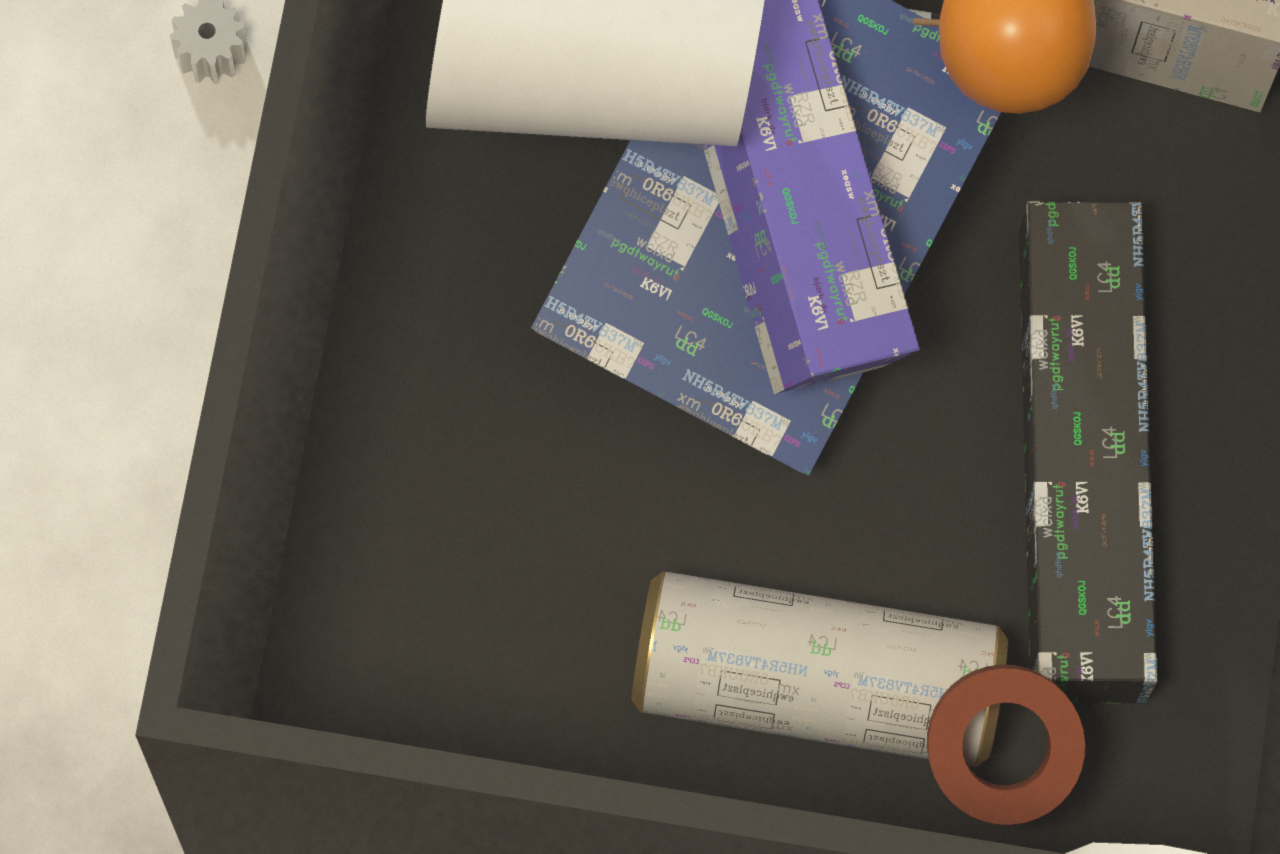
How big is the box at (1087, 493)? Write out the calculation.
True size ~ 19.2 cm
Edge pixels: (1081, 202), (1093, 702)
Size in the image = sqrt((1093 - 1081)**2 + (702 - 202)**2) = 500 px
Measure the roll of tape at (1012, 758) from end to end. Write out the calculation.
True size ~ 5.7 cm
Edge pixels: (970, 673), (1040, 815)
Size in the image = sqrt((1040 - 970)**2 + (815 - 673)**2) = 158 px
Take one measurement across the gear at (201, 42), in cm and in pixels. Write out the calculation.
True size ~ 2.9 cm
Edge pixels: (173, 48), (245, 35)
Size in the image = sqrt((245 - 173)**2 + (48 - 35)**2) = 73 px
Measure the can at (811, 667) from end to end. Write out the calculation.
True size ~ 11.3 cm
Edge pixels: (640, 640), (945, 689)
Size in the image = sqrt((945 - 640)**2 + (689 - 640)**2) = 309 px
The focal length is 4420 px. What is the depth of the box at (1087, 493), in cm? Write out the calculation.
Distance = focal length * true size / size in the image = 4420 * 19.2 / 500 = 169.7 cm
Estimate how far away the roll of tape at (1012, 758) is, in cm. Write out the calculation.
Distance = focal length * true size / size in the image = 4420 * 5.7 / 158 = 159.5 cm
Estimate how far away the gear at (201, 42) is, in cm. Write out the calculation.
Distance = focal length * true size / size in the image = 4420 * 2.9 / 73 = 175.6 cm
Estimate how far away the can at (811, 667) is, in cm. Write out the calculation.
Distance = focal length * true size / size in the image = 4420 * 11.3 / 309 = 161.6 cm
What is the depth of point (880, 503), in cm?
168.7
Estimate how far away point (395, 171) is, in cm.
172.4
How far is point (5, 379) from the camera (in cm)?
170.0
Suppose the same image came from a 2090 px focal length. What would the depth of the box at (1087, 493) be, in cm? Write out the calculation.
Distance = focal length * true size / size in the image = 2090 * 19.2 / 500 = 80.3 cm
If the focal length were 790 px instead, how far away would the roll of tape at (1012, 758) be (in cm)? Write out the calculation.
Distance = focal length * true size / size in the image = 790 * 5.7 / 158 = 28.5 cm
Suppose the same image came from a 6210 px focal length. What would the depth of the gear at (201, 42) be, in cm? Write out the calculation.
Distance = focal length * true size / size in the image = 6210 * 2.9 / 73 = 246.7 cm
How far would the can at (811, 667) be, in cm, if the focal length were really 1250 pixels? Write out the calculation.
Distance = focal length * true size / size in the image = 1250 * 11.3 / 309 = 45.7 cm
